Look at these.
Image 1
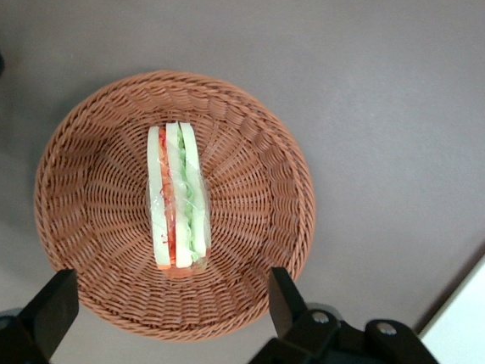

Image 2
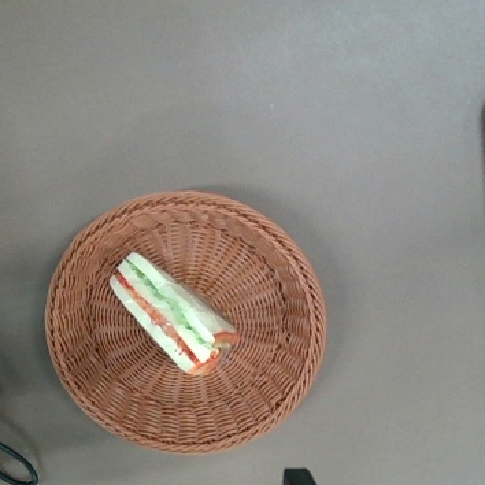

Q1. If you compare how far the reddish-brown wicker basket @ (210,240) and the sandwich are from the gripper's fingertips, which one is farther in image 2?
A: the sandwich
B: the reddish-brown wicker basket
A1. B

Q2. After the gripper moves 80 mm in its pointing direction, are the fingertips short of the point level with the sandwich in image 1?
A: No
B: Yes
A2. B

